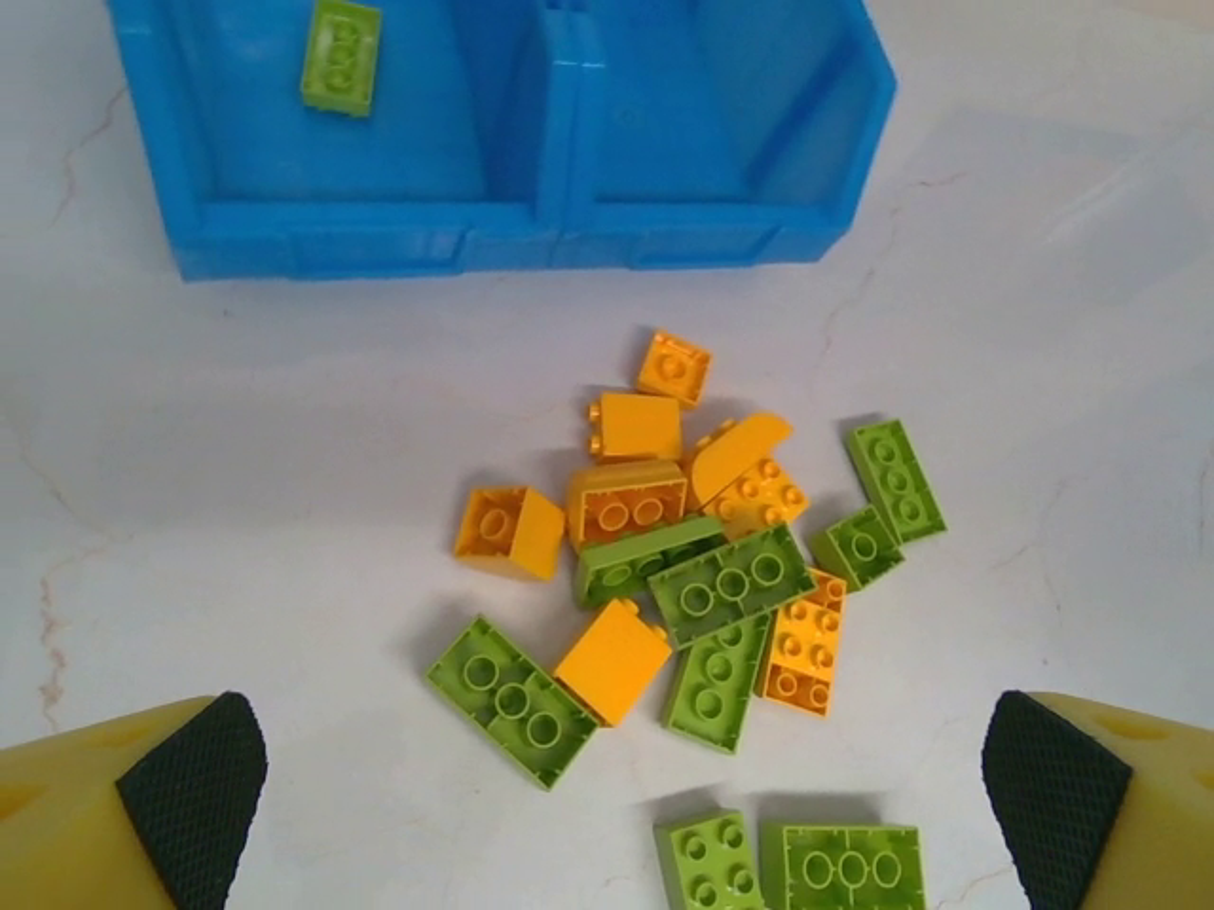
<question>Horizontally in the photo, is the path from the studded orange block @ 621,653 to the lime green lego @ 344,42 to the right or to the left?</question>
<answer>left</answer>
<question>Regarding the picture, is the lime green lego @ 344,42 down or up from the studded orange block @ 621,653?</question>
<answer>up</answer>
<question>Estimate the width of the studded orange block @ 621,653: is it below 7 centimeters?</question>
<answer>yep</answer>
